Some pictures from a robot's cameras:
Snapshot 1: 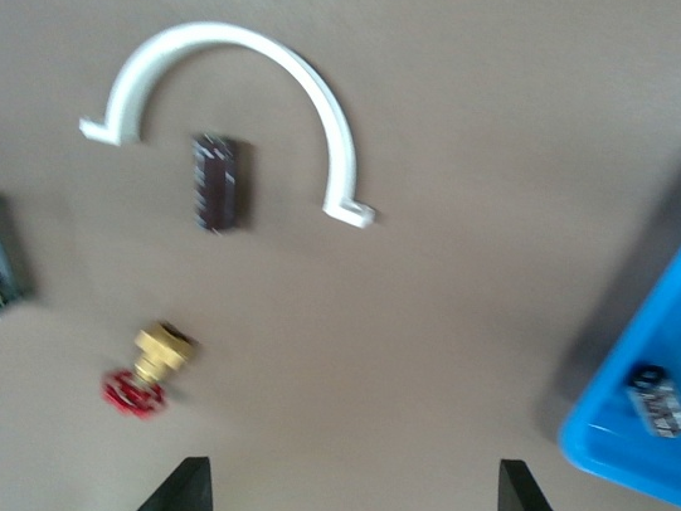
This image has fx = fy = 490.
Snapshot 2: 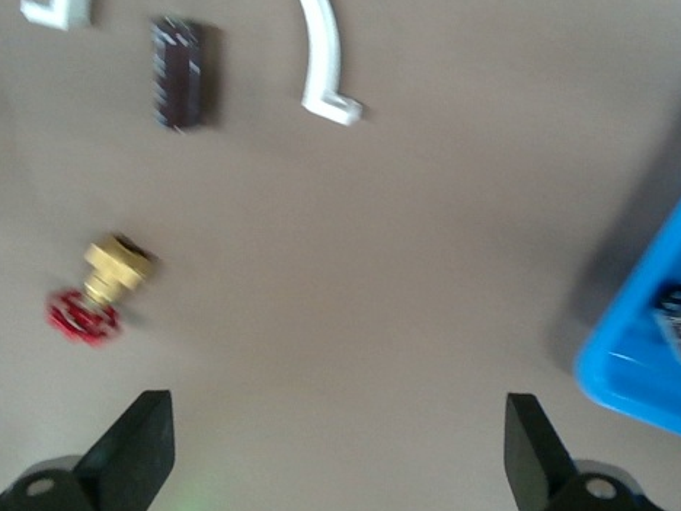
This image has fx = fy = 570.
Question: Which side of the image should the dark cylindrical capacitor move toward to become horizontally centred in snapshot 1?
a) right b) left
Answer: a

